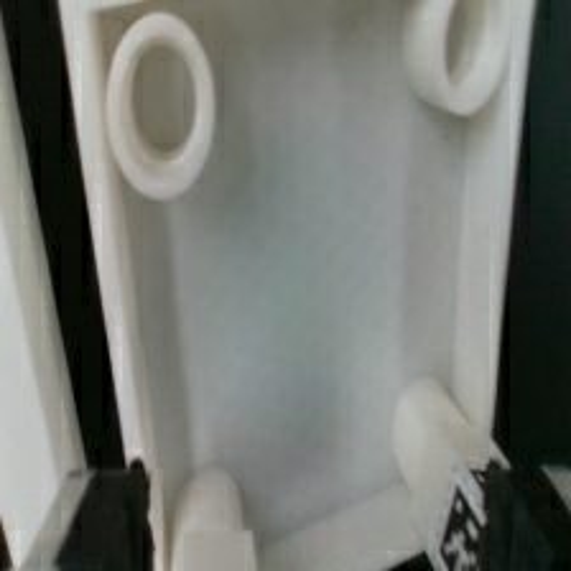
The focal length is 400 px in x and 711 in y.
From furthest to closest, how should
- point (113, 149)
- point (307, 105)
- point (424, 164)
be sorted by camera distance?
point (424, 164) → point (307, 105) → point (113, 149)

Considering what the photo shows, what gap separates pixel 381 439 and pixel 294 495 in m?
0.051

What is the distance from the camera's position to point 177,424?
19.1 cm

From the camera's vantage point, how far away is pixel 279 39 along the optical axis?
0.549ft

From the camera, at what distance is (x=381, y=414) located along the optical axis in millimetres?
220

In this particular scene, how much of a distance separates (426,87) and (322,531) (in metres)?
0.138

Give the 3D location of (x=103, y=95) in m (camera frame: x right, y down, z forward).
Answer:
(-0.069, -0.039, 0.150)

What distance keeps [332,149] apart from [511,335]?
0.133 m

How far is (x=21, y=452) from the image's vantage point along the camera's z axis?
15.7cm

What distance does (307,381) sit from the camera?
0.205m

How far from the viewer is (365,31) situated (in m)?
0.176

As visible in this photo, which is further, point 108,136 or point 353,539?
point 353,539

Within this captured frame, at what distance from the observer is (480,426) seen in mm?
212

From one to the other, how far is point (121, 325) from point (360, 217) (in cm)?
11.2

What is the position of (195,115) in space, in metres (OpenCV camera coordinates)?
(-0.039, -0.038, 0.165)

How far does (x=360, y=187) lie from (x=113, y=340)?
0.385ft

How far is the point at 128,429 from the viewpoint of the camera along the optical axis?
7.15 inches

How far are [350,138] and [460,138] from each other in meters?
0.058

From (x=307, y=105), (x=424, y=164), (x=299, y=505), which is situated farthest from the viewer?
(x=299, y=505)

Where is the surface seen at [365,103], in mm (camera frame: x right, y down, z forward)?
(35, -45, 183)

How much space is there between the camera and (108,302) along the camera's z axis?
0.168 metres

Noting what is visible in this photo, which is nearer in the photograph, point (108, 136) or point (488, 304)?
point (108, 136)

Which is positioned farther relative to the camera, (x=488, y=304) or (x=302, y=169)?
(x=488, y=304)
